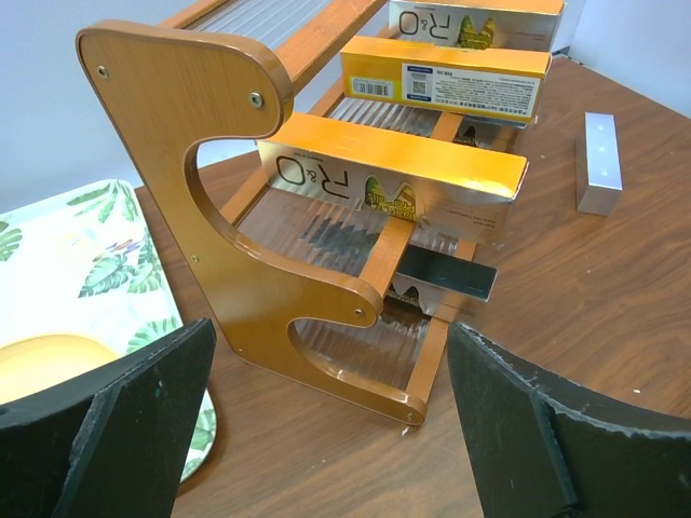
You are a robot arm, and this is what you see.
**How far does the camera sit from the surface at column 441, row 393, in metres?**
About 0.383 m from the camera.

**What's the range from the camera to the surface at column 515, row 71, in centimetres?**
It's 34.5 cm away.

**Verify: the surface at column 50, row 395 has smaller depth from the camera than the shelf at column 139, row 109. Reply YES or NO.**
YES.

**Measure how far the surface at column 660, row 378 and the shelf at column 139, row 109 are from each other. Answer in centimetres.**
Estimated: 46.2 cm.

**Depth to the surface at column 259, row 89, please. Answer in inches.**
6.6 in.

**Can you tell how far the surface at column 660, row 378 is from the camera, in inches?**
Somewhere near 15.0 in.

